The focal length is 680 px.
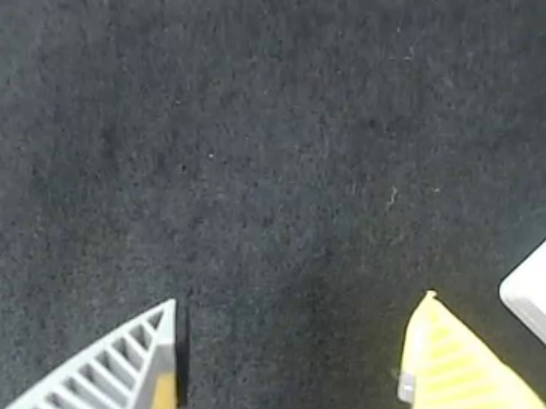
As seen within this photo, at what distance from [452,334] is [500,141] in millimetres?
57

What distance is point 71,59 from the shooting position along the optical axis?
173 mm

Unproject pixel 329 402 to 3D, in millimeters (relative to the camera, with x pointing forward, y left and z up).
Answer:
(156, -13, -45)

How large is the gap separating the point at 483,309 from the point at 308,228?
0.143 ft

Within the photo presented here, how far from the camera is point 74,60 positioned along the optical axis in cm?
17.3

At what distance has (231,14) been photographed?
0.17 metres

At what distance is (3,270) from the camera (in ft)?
0.54

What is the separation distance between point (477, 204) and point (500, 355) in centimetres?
3.5

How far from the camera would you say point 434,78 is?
170 millimetres

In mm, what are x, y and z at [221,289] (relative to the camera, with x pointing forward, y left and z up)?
(162, 12, -20)

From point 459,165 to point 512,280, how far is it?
0.03m

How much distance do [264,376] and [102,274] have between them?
1.80 inches

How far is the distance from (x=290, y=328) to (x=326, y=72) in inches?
2.50

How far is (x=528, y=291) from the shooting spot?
0.14 meters

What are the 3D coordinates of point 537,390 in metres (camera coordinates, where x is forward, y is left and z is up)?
(0.156, -0.058, -0.041)

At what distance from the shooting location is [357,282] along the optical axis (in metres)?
0.16

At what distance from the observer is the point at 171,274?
6.40 inches

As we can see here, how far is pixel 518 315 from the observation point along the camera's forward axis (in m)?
0.15
